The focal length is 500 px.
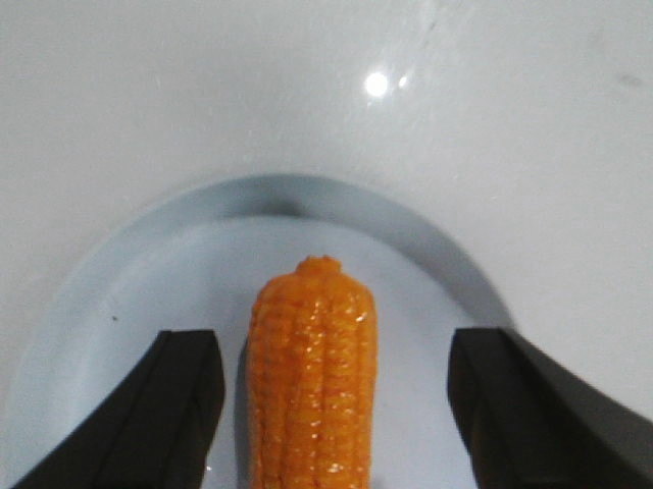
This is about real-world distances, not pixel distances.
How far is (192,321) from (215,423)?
0.09 m

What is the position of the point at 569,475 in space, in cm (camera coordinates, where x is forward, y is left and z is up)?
(7.3, -3.6, -3.5)

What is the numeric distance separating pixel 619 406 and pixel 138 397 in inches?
3.12

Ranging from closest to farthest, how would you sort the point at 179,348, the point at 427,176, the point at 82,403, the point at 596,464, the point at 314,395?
the point at 596,464
the point at 179,348
the point at 314,395
the point at 82,403
the point at 427,176

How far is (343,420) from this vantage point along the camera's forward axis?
0.15 m

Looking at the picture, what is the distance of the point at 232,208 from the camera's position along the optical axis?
0.614 ft

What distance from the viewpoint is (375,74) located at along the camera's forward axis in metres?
0.21

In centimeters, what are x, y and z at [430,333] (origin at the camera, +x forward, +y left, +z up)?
(19.6, -4.2, -3.9)

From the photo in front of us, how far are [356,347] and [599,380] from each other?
0.374ft

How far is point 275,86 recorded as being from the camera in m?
0.21

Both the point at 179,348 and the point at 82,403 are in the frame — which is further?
the point at 82,403

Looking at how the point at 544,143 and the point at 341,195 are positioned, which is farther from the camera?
the point at 544,143

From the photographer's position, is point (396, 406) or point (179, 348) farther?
point (396, 406)

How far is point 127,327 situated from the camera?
18.7cm

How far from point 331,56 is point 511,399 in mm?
165

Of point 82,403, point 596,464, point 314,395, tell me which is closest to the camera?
point 596,464

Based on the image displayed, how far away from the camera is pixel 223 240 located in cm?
19.3

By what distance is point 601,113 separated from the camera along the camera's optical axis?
0.22 m

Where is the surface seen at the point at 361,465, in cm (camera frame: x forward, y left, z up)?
(14.8, -1.1, -6.8)

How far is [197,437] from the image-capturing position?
0.09 m

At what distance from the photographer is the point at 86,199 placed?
195mm

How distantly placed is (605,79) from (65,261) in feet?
0.78

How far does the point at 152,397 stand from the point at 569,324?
173mm
